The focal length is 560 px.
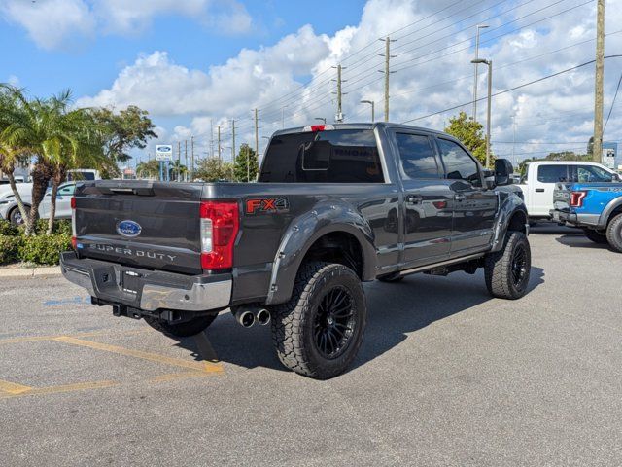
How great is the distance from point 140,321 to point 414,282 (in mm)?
4140

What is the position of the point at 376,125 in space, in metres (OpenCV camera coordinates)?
(0.62, -1.01, 5.27)

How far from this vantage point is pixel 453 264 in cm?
617

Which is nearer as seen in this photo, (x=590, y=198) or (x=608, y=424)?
(x=608, y=424)

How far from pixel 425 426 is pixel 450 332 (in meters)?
2.28

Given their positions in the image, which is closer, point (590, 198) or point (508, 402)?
point (508, 402)

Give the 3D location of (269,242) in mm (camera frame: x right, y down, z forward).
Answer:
(-280, 63, 3811)

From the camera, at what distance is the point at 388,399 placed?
3.96m

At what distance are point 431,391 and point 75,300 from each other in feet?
16.2

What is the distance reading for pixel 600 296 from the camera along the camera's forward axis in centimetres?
741

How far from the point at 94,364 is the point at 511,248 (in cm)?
496

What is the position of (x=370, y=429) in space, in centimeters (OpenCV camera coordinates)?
(37, 122, 349)

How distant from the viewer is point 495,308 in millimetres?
6703

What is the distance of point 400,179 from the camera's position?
518cm

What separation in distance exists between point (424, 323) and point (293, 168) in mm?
2171

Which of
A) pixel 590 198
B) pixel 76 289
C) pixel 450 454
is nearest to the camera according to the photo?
pixel 450 454

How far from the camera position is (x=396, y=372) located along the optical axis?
177 inches

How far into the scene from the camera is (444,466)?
305cm

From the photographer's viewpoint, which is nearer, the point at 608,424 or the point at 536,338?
the point at 608,424

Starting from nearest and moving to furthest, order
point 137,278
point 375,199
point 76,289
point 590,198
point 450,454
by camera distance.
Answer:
point 450,454
point 137,278
point 375,199
point 76,289
point 590,198

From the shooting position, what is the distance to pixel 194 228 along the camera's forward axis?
3.60m

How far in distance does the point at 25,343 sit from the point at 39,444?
7.31 ft

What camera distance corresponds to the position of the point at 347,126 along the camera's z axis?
213 inches
